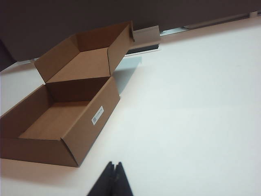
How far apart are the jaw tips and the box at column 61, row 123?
approximately 33.9 centimeters
